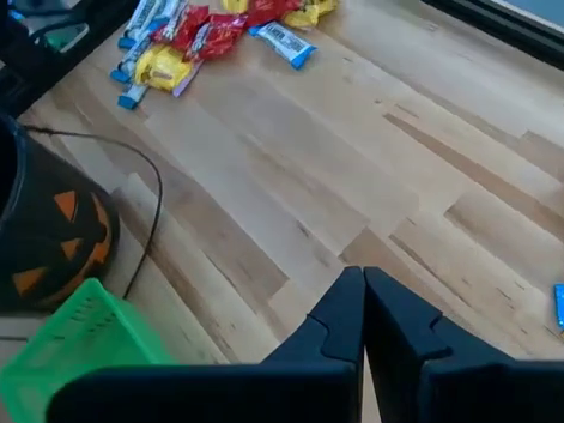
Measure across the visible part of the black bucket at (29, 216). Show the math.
Physical size: about 14.7 cm
Edges: (29, 137), (29, 309)
Apparent size = 309 - 137 = 172 px
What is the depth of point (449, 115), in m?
0.378
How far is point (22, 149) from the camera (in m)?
0.295
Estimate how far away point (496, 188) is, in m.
0.342
